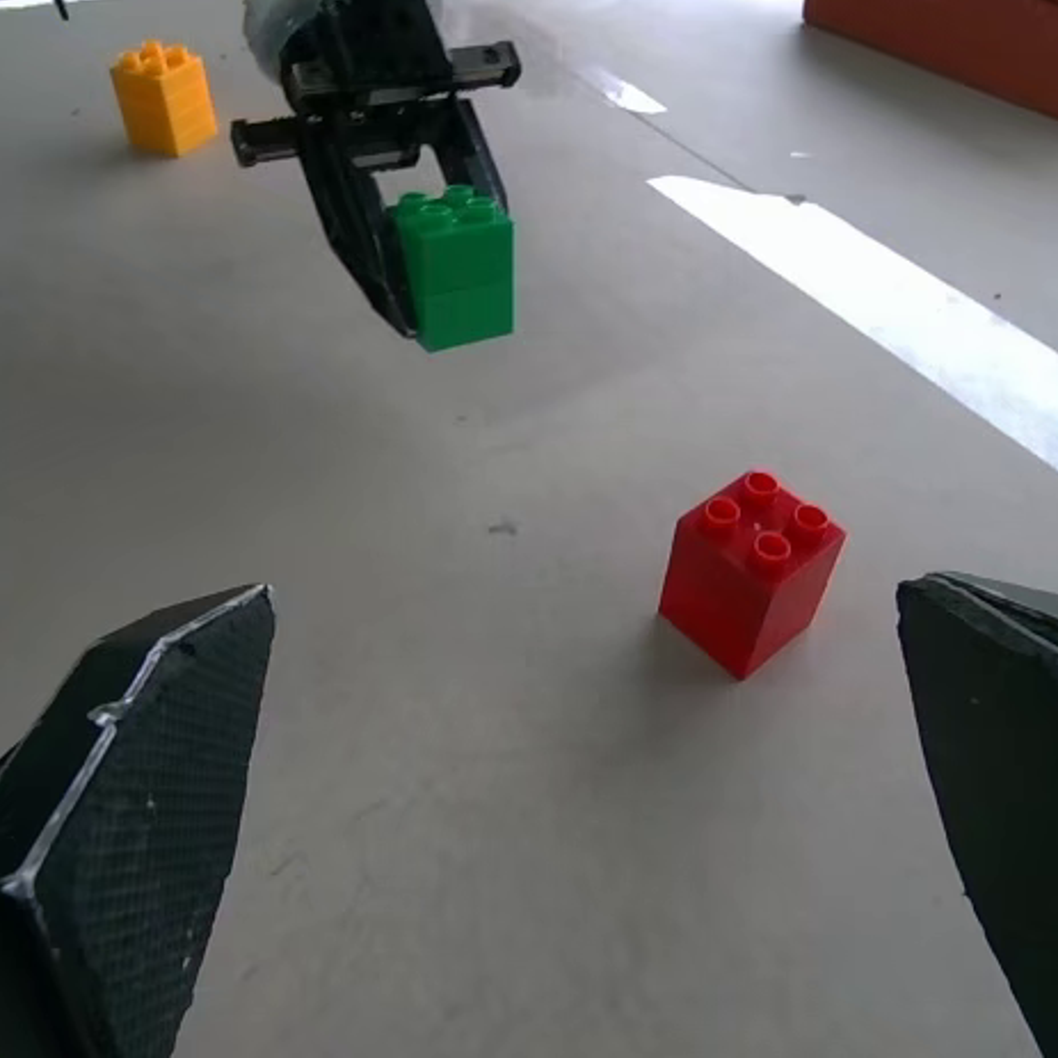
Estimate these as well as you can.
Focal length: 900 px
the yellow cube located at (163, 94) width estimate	4.3cm
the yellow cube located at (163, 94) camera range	40.8cm
